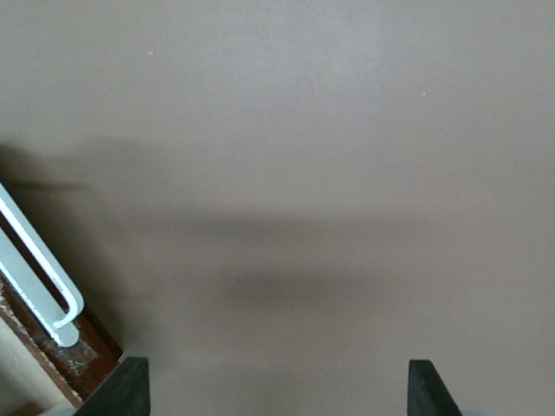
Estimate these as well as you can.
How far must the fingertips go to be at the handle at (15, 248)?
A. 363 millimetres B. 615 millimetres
A
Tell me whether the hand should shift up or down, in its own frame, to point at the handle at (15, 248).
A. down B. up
A
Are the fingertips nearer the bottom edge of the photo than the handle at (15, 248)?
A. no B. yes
B
